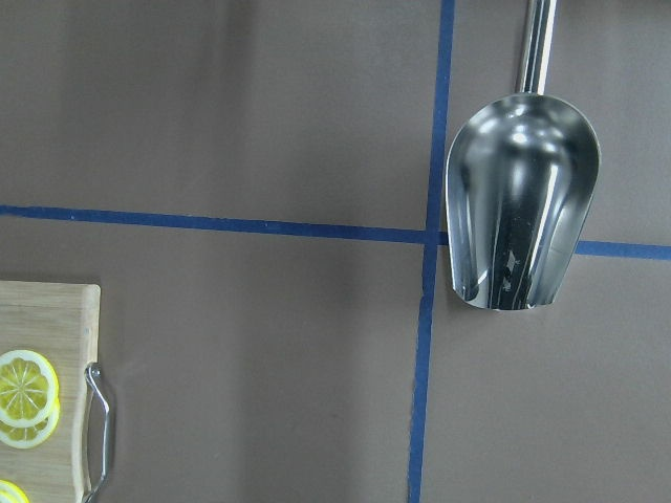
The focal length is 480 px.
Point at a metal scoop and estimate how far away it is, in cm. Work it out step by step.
Location: (522, 161)
Opposite edges: (523, 57), (523, 308)
Span in the image = 308 − 57 = 251 px
Actual span ≈ 16.8 cm
Distance = focal length × actual span ÷ span in the image = 480 × 16.8 ÷ 251 = 32.1 cm
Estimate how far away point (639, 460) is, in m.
0.342
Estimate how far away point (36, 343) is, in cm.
37.8
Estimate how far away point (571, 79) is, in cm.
35.6
